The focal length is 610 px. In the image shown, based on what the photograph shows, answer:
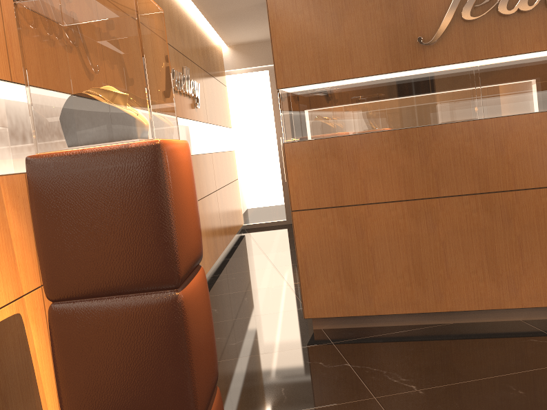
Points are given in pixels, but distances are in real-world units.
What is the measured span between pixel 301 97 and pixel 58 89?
2.73 meters

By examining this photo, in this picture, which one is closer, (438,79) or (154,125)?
(154,125)

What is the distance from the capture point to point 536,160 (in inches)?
164

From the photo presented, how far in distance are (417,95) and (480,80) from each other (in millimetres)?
429

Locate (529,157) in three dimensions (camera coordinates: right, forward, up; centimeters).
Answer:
(175, 418, 33)

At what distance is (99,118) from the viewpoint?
6.43ft

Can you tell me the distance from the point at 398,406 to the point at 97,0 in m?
2.48

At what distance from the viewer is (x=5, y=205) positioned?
251 centimetres

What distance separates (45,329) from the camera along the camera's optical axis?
2753 mm

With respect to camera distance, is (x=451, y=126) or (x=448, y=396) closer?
(x=448, y=396)

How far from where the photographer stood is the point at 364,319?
464 cm

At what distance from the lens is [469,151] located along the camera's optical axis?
4.27 metres

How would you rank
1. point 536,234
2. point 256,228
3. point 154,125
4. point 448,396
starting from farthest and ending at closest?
point 256,228, point 536,234, point 448,396, point 154,125

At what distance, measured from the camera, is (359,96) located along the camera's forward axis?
173 inches

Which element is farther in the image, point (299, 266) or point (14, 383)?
point (299, 266)

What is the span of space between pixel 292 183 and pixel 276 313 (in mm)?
1327

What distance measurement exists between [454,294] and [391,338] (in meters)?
0.56

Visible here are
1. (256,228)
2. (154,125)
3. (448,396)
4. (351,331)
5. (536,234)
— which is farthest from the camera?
(256,228)

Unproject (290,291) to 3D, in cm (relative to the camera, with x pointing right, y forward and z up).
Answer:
(16, 604, -85)

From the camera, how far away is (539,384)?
131 inches

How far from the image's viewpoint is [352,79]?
4.39 m

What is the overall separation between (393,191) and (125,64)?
2.84 metres

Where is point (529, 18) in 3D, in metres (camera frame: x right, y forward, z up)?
(1.72, 4.07, 1.25)
